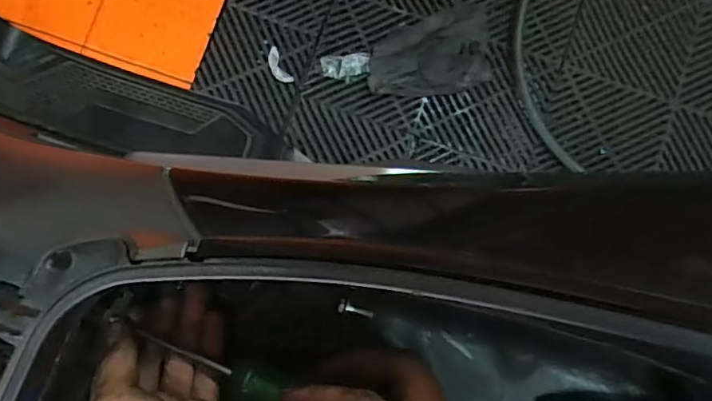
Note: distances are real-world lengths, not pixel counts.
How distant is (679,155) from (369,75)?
546 millimetres

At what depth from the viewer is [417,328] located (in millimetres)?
375

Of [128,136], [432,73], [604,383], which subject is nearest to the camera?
[604,383]

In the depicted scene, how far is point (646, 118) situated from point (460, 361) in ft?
2.567

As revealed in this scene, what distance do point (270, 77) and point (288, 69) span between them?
0.116 ft

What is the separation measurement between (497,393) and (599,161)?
2.289 ft

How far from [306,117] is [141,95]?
0.339 m

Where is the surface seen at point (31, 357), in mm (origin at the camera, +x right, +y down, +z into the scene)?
(-137, 66, 226)

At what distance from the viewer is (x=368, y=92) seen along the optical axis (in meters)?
0.933

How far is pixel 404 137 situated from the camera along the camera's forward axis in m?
0.934

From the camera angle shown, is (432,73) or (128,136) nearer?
(128,136)

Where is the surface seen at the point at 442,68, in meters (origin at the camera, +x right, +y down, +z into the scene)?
(0.145, -0.222, 0.917)

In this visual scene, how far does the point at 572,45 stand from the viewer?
0.972 meters

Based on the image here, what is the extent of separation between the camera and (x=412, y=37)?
0.934 meters

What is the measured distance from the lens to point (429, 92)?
94.5 cm

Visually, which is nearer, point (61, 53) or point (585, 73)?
point (61, 53)

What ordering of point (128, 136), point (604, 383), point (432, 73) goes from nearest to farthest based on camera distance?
point (604, 383)
point (128, 136)
point (432, 73)

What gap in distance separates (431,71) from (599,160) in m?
0.330

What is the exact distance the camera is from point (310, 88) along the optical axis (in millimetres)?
932

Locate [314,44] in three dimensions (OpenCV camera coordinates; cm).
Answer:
(-7.4, -27.2, 94.3)

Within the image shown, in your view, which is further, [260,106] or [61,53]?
[260,106]

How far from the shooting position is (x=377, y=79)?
92.8 centimetres

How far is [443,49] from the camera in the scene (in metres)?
0.915
